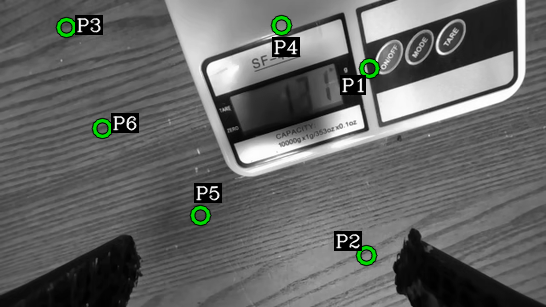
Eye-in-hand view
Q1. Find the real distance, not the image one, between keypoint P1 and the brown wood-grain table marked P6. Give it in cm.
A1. The real-world distance between keypoint P1 and the brown wood-grain table marked P6 is approximately 14.7 centimeters.

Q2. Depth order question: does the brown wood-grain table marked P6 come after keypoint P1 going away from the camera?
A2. Yes

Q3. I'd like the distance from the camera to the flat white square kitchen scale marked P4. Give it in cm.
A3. The flat white square kitchen scale marked P4 lies at roughly 12.3 centimeters from the camera.

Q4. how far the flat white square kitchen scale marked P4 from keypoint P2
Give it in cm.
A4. The estimated distance from keypoint P2 to the flat white square kitchen scale marked P4 is 13.9 centimeters.

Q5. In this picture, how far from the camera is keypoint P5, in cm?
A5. In this image, the depth of keypoint P5 is roughly 16.6 centimeters.

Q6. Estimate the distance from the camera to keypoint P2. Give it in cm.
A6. By my estimate, keypoint P2 is 16.9 centimeters from the camera.

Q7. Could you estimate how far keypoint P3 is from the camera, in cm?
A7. From the viewpoint of this photo, keypoint P3 is 14.5 centimeters away.

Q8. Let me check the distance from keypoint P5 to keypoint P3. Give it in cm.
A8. The direct distance between keypoint P5 and keypoint P3 works out to 12.5 centimeters.

